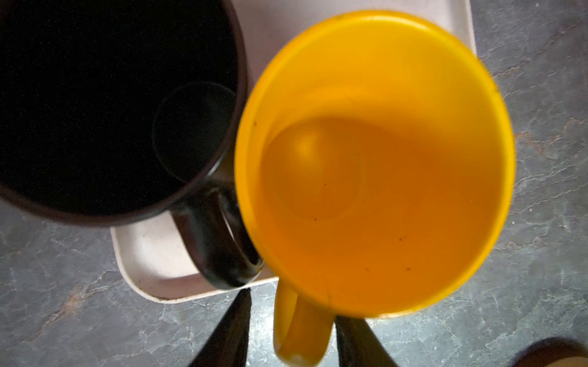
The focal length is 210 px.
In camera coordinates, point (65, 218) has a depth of 5.4 centimetres.
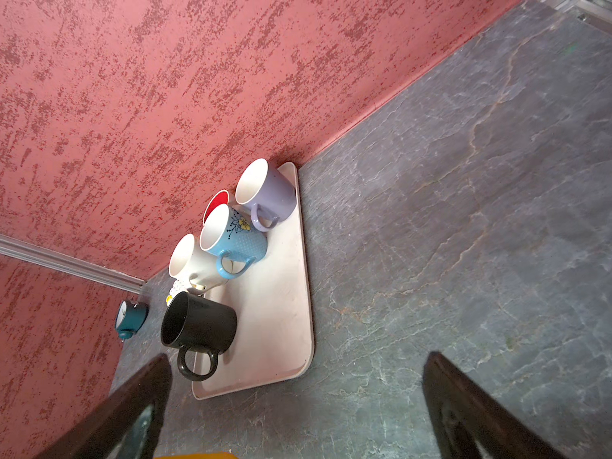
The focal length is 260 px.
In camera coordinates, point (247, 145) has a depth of 50.9 centimetres.
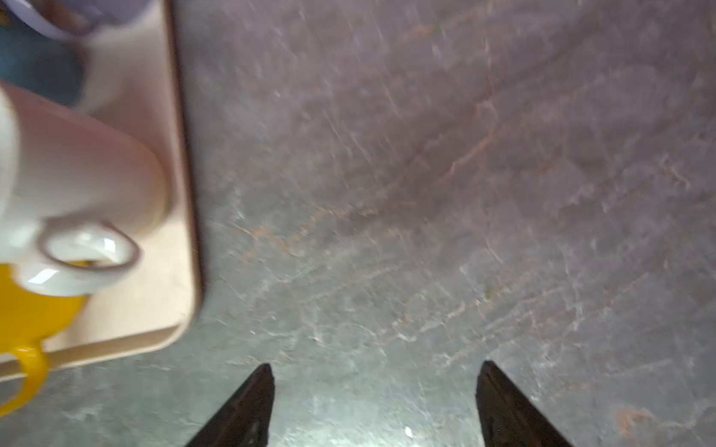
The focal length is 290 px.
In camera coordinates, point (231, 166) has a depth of 22.6 centimetres.
